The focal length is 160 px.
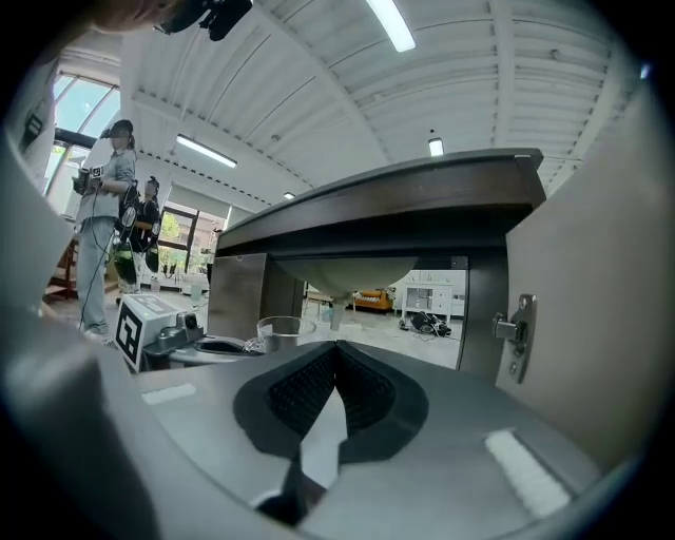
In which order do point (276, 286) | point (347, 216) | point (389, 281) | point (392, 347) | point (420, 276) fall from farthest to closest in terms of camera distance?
point (420, 276)
point (392, 347)
point (276, 286)
point (389, 281)
point (347, 216)

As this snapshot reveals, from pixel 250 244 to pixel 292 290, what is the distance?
486 millimetres

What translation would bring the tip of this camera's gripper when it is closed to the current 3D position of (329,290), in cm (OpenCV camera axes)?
(-1.4, 1.9, 32.0)

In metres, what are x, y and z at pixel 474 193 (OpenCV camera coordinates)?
(0.135, -0.069, 0.121)

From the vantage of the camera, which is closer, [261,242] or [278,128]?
[261,242]

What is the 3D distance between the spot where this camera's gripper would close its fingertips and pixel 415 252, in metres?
0.13

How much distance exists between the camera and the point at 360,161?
275.3cm

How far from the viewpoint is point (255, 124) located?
1.91 metres

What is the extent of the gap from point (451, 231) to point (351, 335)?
195.8cm

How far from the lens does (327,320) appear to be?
260.0 cm

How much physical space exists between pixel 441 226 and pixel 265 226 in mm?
299

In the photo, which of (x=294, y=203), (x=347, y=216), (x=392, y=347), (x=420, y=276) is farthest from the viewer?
(x=420, y=276)

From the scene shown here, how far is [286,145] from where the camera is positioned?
94.64 inches

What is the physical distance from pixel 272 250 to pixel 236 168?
4132 mm

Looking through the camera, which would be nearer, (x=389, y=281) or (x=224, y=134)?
(x=389, y=281)

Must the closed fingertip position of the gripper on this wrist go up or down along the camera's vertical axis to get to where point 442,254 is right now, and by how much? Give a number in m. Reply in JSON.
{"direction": "up", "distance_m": 0.063}

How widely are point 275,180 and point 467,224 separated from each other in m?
4.33

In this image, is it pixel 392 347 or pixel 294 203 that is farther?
pixel 392 347

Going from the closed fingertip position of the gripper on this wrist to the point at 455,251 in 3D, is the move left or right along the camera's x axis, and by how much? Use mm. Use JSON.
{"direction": "right", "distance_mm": 128}

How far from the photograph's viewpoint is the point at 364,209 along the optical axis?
0.18 metres

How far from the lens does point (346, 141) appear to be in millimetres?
2299

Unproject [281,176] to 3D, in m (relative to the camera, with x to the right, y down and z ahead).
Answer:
(-1.192, -1.857, 3.040)

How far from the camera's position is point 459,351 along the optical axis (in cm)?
41.4

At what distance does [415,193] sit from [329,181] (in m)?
3.83

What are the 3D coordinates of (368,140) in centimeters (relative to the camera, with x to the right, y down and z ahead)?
(47.0, -184.9, 202.1)

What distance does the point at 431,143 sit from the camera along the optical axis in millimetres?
1720

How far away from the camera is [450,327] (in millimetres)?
2312
